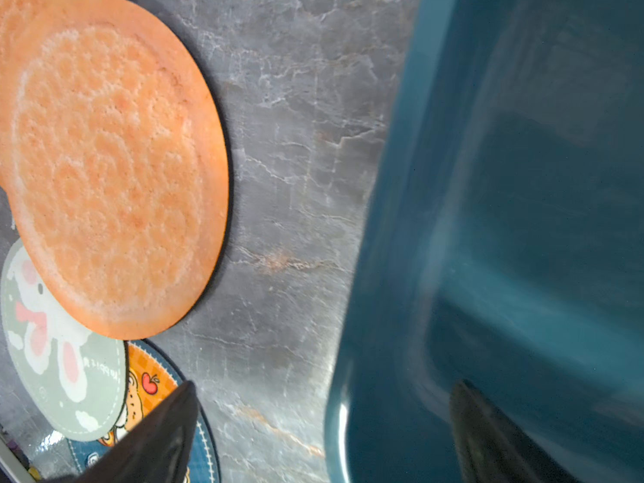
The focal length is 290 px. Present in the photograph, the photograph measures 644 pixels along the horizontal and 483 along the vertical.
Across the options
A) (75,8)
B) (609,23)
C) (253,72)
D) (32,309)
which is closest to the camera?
(609,23)

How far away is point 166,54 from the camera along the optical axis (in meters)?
0.163

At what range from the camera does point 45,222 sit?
0.733ft

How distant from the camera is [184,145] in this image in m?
0.169

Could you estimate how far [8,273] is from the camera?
0.881 ft

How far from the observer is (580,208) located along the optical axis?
0.378 ft

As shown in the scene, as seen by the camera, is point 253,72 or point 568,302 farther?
point 253,72

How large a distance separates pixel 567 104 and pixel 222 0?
0.172 metres

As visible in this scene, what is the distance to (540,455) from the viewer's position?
69 millimetres

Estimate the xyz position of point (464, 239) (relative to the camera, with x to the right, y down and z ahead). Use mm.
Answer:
(64, -1, 132)

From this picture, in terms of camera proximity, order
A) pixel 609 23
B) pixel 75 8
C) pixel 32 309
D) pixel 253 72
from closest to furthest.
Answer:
pixel 609 23 < pixel 253 72 < pixel 75 8 < pixel 32 309

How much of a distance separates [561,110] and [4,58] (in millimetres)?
366

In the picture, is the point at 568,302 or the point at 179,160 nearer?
the point at 568,302

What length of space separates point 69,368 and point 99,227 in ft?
0.445

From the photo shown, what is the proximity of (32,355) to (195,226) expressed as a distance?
0.243 m

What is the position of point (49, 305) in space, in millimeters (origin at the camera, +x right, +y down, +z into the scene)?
(-237, 51, 251)

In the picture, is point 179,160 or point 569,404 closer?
point 569,404

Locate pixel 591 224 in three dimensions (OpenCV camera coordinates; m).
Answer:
(0.106, -0.006, 0.115)

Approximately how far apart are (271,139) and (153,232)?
0.099 metres

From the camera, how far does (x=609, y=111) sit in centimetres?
10.8

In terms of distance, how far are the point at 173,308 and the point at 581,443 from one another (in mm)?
221

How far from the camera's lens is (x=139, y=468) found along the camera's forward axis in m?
0.072

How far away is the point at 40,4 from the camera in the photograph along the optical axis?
0.655 feet
